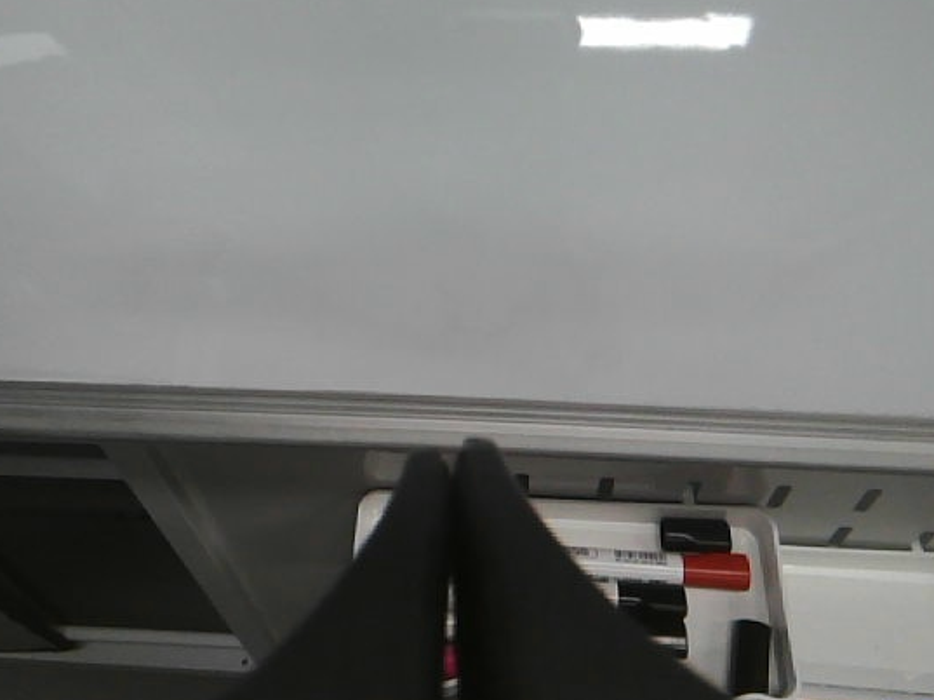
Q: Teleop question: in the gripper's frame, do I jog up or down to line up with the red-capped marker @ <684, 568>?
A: The gripper should go down.
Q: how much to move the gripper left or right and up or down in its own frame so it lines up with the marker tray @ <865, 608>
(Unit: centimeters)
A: Shift 19.9 cm to the right and 22.3 cm down.
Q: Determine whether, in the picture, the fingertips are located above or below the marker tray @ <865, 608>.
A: In the picture, the fingertips are above the marker tray @ <865, 608>.
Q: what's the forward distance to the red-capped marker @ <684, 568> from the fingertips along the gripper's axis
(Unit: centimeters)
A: 22.3 cm or so.
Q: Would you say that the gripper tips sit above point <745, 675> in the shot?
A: Yes.
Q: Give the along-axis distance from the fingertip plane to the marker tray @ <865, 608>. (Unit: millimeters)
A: Around 228 mm forward.
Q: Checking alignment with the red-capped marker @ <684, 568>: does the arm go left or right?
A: Looks like right.
